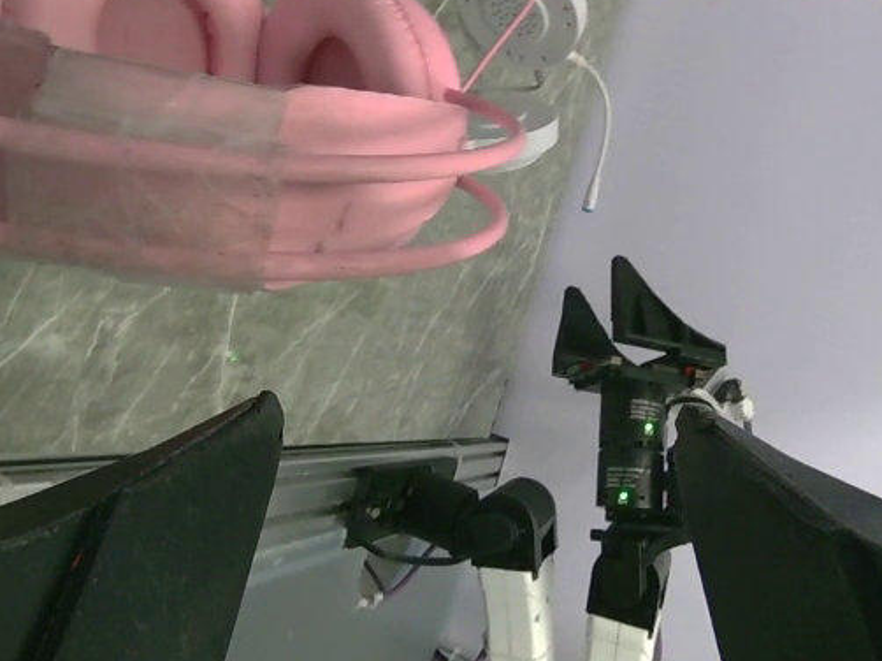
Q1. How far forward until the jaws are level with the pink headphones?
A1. 3.0 cm.

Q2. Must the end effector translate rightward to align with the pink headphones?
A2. No.

